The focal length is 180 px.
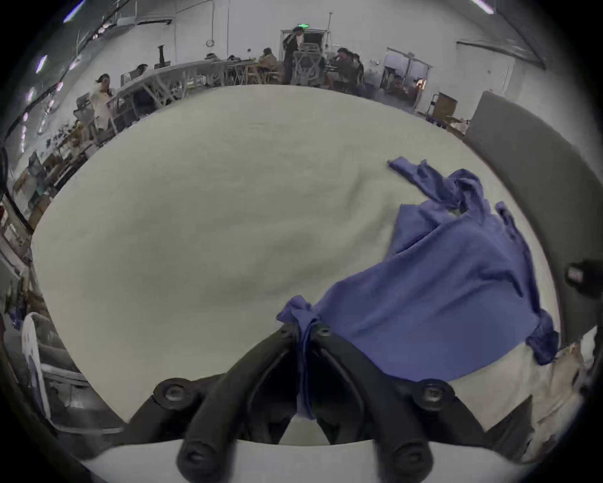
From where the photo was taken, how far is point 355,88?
10.018ft

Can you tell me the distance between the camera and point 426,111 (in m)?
4.386

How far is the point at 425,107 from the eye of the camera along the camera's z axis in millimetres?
4301
